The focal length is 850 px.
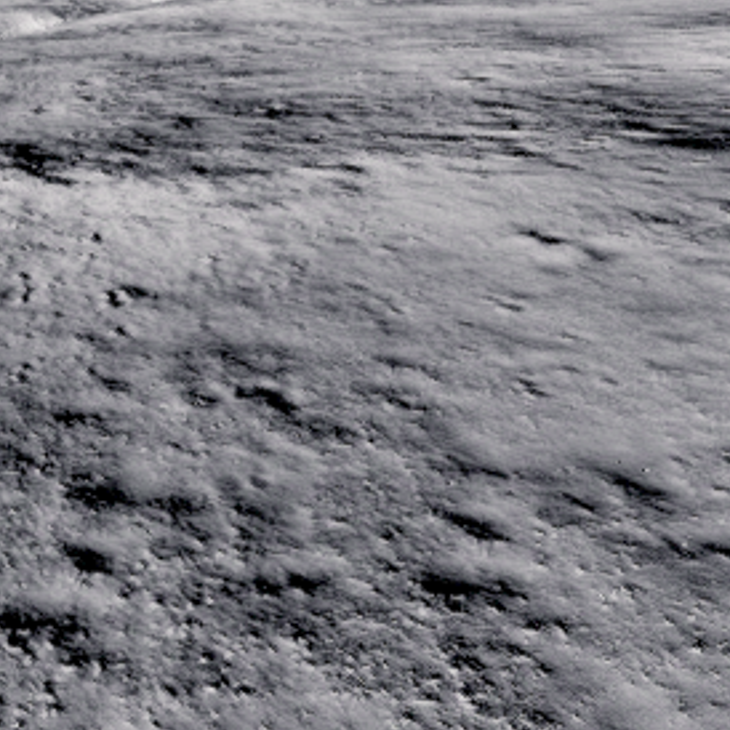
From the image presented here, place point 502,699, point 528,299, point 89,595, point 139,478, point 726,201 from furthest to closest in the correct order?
point 726,201, point 528,299, point 139,478, point 89,595, point 502,699

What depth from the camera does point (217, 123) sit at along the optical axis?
30.8 metres

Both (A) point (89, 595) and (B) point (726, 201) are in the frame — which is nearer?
(A) point (89, 595)

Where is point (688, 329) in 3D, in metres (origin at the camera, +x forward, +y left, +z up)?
(13.90, -4.66, 0.49)

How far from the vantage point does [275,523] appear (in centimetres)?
918

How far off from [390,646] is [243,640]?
1.31 metres

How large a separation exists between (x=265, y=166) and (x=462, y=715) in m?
19.8

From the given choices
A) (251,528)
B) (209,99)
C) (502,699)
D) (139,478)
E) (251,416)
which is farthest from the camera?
(209,99)

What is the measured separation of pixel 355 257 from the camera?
17173mm

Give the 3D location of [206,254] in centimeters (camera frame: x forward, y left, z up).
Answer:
(1751, 337, 228)

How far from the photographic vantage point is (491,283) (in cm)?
1574

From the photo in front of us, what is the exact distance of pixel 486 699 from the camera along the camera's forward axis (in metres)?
7.12

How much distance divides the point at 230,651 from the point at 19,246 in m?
13.8

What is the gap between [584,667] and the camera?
24.6ft

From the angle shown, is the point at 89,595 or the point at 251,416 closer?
the point at 89,595

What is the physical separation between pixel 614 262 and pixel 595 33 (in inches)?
1323

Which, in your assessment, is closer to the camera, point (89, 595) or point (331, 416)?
point (89, 595)

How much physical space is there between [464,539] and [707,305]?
762 cm

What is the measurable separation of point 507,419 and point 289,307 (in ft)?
16.3

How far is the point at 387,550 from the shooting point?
884cm

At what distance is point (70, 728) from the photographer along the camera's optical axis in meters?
6.55

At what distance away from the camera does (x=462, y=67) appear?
130 ft

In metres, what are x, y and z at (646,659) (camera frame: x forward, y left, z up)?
(7.63, -2.29, -2.50)
